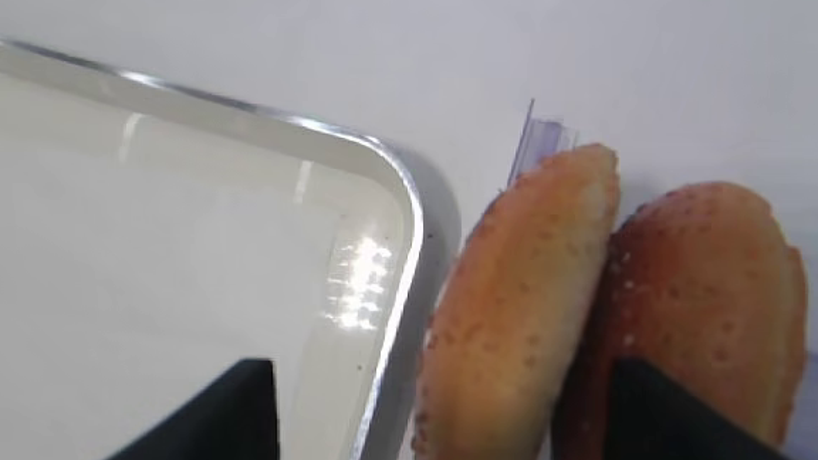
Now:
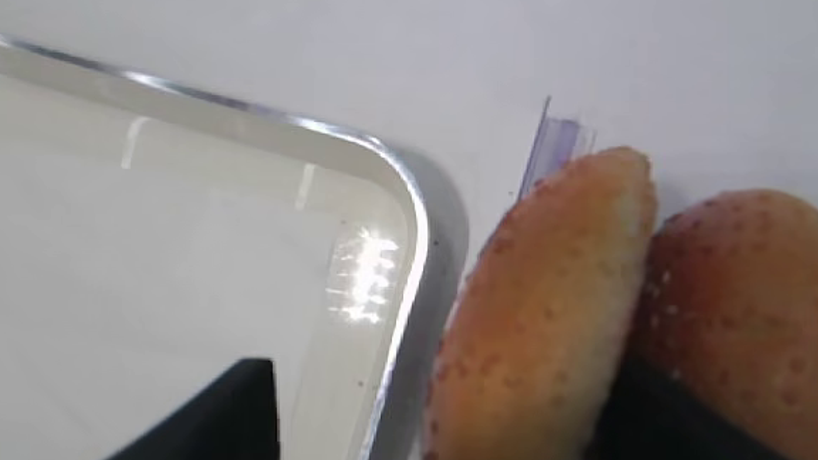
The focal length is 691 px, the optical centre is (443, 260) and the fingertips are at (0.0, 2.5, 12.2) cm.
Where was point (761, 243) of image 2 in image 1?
[706, 225]
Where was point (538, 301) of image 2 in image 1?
[515, 277]
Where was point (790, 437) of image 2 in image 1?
[722, 389]
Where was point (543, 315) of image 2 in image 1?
[519, 289]
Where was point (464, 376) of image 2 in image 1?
[451, 343]
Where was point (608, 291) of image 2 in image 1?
[575, 268]
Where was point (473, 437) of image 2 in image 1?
[458, 396]
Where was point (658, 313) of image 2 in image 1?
[618, 288]
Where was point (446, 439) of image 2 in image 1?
[435, 399]
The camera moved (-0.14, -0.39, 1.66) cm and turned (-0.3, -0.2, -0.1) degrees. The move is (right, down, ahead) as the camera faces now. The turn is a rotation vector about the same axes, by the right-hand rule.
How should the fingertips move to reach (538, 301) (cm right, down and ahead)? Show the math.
In image 1: (515, 277)
Lens distortion: small
With the camera's turn undone = (515, 277) rotated by (0.3, 0.2, 0.1) degrees = (517, 274)
Shift in y = 274 - 301 = -27 px
Pixels from centre = 274 - 260 = 14 px
Depth = (focal length * move down - pixels from centre * move ahead) / shift = (691 * (-0.39) - 14 * 1.66) / (-27) = (-269.49 - 23.24) / (-27) = -292.73 / (-27) = 10.8 cm
Right of the camera = (x - centre x) * depth / focal length = (538 - 443) * 10.8 / 691 = 1.5 cm
Down from the camera = (y - centre y) * depth / focal length = (301 - 260) * 10.8 / 691 = 0.6 cm
From the fingertips = (right, down, depth) - fingertips = (1.5, 0.6, 10.8) - (0.0, 2.5, 12.2) = (1.5, -1.9, -1.4) cm
Is that point where the fingertips would close? no
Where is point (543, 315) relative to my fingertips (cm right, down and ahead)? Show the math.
In image 1: (519, 289)
Lens distortion: small
With the camera's turn undone = (519, 289) rotated by (0.3, 0.2, 0.1) degrees = (521, 286)
Shift in y = 286 - 315 = -29 px
Pixels from centre = 286 - 260 = 26 px
Depth = (focal length * move down - pixels from centre * move ahead) / shift = (691 * (-0.39) - 26 * 1.66) / (-29) = (-269.49 - 43.16) / (-29) = -312.65 / (-29) = 10.8 cm
Right of the camera = (x - centre x) * depth / focal length = (543 - 443) * 10.8 / 691 = 1.6 cm
Down from the camera = (y - centre y) * depth / focal length = (315 - 260) * 10.8 / 691 = 0.9 cm
From the fingertips = (right, down, depth) - fingertips = (1.6, 0.9, 10.8) - (0.0, 2.5, 12.2) = (1.6, -1.6, -1.4) cm
Is that point where the fingertips would close? no
